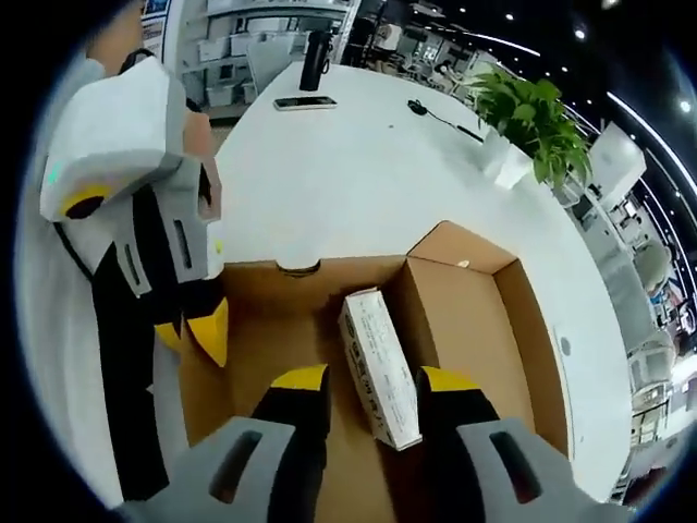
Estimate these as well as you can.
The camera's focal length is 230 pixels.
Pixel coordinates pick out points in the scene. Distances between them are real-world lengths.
**How far apart, point to point, are the spot at (279,253) and the spot at (330,340)? A rough figure will do. Don't use digits.**
Four inches

**Judging from the image, how far is the spot at (227,202) from the spot at (244,178)? A rough figure will do. Don't use digits.**
Two inches

**Work out how far the spot at (279,253) is from the camera's viewpoint. A rough figure will do. Don't use digits.**
Ten inches

**Need depth of the spot at (227,202) from the camera. A rough figure will do. Don't use digits.**
Ten inches

**Need the farther of the spot at (244,178) and the spot at (330,340) from the camera.**
The spot at (244,178)

**Work out how far the spot at (413,181) is from the camera's viewpoint. A rough figure will do. Don't use digits.**
Fifteen inches

**What's the z-distance of the spot at (515,221) from the camera? A rough figure will do. Don't use digits.**
Seventeen inches

